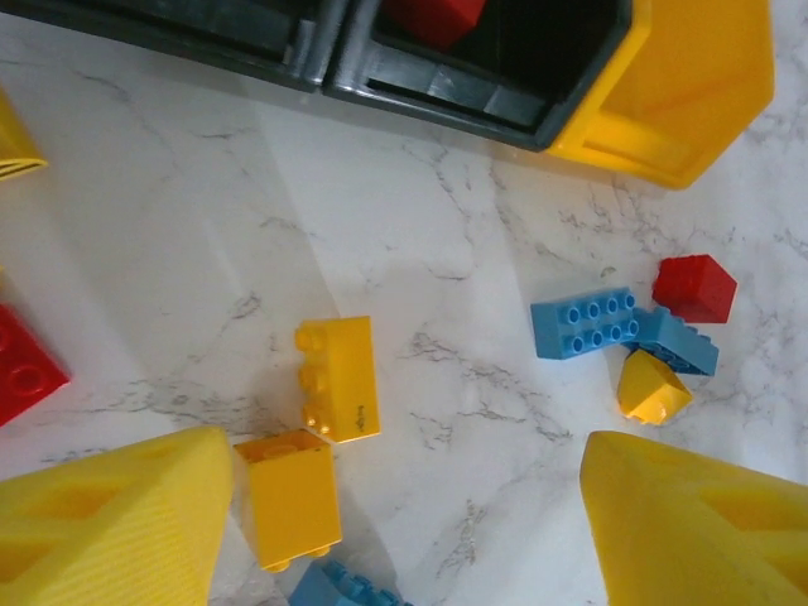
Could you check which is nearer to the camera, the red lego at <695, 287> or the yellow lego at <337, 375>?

yellow lego

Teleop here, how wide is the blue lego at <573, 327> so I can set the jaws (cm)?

2.9

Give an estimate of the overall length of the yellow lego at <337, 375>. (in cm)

4.8

